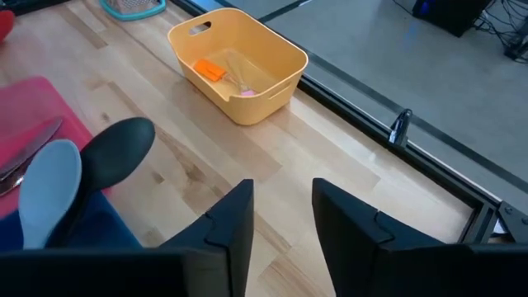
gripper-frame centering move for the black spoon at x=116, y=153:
left: 7 in / down: 2 in
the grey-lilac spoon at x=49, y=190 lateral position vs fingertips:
left: 8 in
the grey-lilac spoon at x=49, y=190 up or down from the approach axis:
down
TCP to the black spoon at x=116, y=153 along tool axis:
7 in
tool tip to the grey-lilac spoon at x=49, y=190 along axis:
5 in
